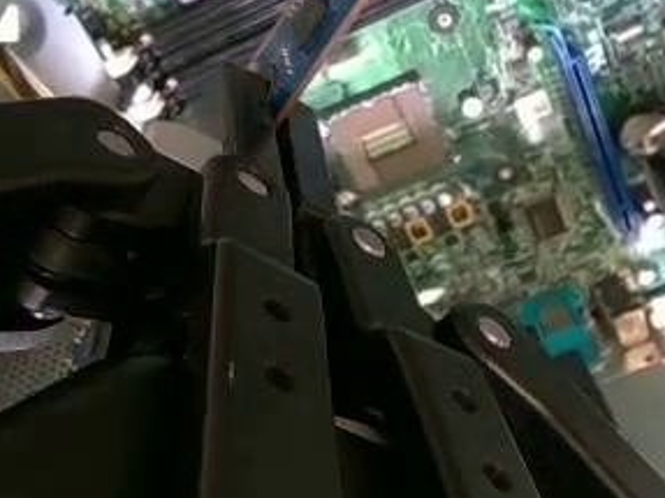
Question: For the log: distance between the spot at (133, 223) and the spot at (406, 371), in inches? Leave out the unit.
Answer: 1.4

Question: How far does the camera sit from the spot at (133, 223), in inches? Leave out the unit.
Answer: 4.1

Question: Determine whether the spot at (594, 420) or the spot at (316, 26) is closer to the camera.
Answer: spot at (594, 420)

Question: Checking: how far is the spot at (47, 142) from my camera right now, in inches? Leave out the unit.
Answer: 3.9

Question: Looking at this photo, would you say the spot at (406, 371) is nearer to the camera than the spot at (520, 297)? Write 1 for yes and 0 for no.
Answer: 1

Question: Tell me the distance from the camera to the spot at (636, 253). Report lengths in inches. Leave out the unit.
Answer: 16.7

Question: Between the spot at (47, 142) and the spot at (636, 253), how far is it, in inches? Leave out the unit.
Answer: 14.3

